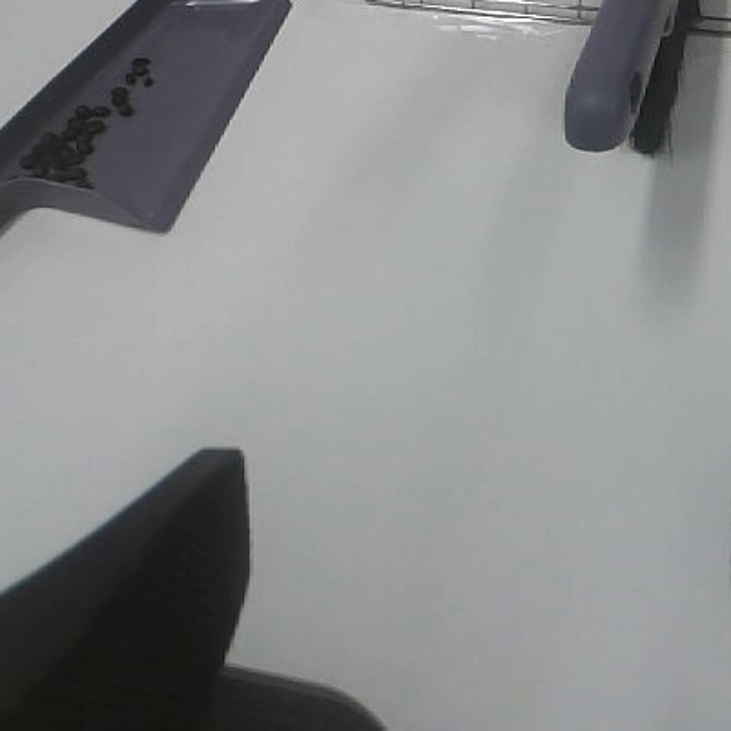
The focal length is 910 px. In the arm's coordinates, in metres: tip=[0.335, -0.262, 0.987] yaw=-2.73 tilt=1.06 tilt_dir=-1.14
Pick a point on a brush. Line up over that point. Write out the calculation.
Brush: at (631, 19)
Going straight down, the gripper lands: below the image
Gap right in the image ~ 0.058 m
Gap up in the image ~ 0.271 m
Image right, in the arm's axes = (cos(yaw), sin(yaw)) = (cos(-2.73), sin(-2.73)) = (-0.916, -0.400)
Image up, in the arm's axes = (-sin(yaw), cos(yaw)) = (0.400, -0.916)
Move = gap right * image right + gap up * image up = 0.058 * (-0.916, -0.400) + 0.271 * (0.400, -0.916) = (0.055, -0.271) m
Goal = tip + move = (0.335, -0.262) + (0.055, -0.271) = (0.390, -0.533) m
Length of the move = sqrt(0.055**2 + (-0.271)**2) = 0.277 m
Lined up already (within 0.02 m)? 0.277 >= 0.02, so no
